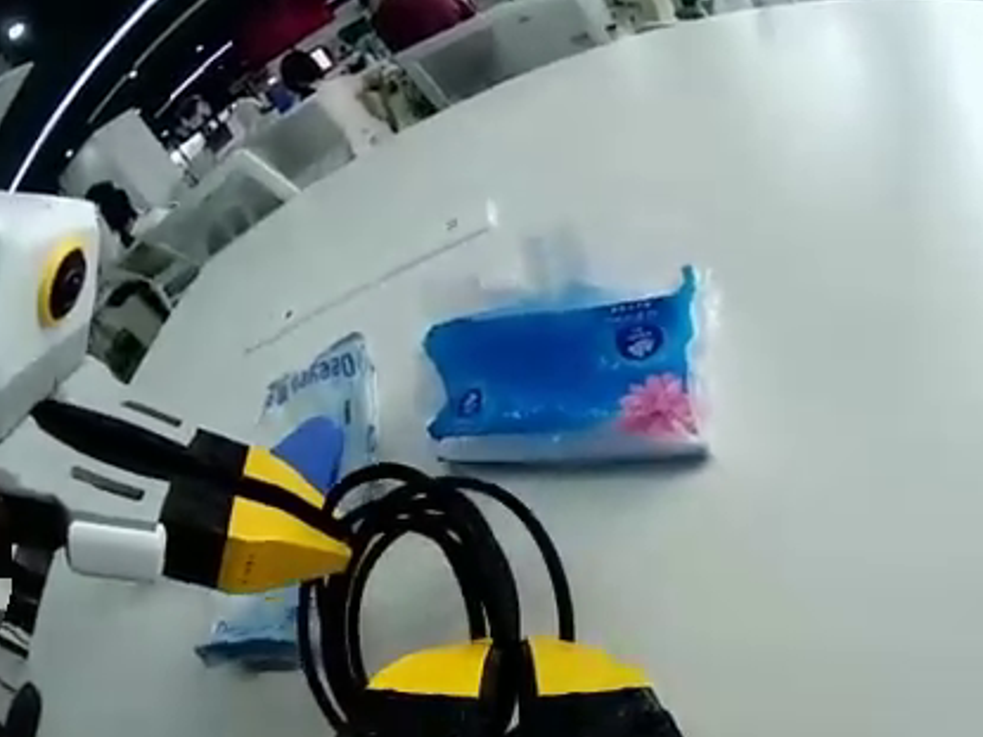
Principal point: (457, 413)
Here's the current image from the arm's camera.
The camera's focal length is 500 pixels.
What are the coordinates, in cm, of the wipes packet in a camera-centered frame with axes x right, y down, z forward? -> (-12.0, 1.3, 32.2)
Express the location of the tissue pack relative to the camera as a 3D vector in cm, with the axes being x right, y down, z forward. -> (3.3, -2.1, 22.8)
